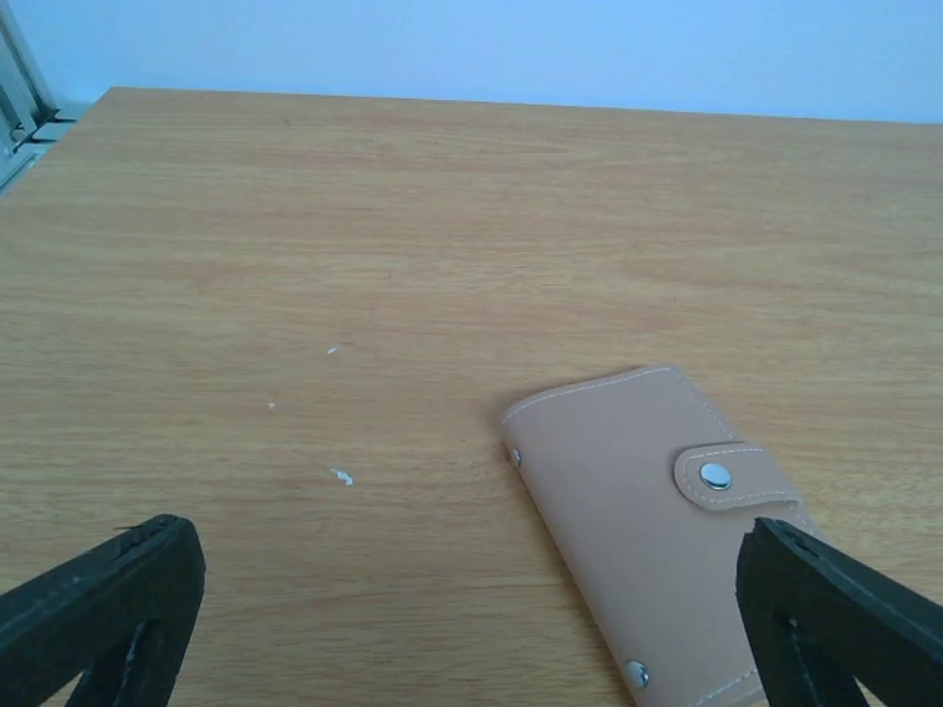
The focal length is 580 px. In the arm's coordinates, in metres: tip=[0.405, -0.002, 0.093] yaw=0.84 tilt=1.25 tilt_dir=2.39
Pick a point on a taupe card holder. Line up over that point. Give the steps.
Taupe card holder: at (646, 485)
Spot straight below the gripper: (450, 697)
Error right in the picture ≈ 0.061 m
Error up in the picture ≈ 0.058 m
Picture right, in the arm's axes = (cos(yaw), sin(yaw)) = (cos(0.84), sin(0.84)) = (0.667, 0.745)
Picture up, in the arm's axes = (-sin(yaw), cos(yaw)) = (-0.745, 0.667)
Move = error right × picture right + error up × picture up = 0.061 × (0.667, 0.745) + 0.058 × (-0.745, 0.667) = (-0.003, 0.084) m
Goal = tip + move = (0.405, -0.002) + (-0.003, 0.084) = (0.402, 0.082) m
Distance to move = √((-0.003)² + 0.084²) = 0.084 m
Lined up before the move (within 0.02 m)? 0.084 ≥ 0.02, so no
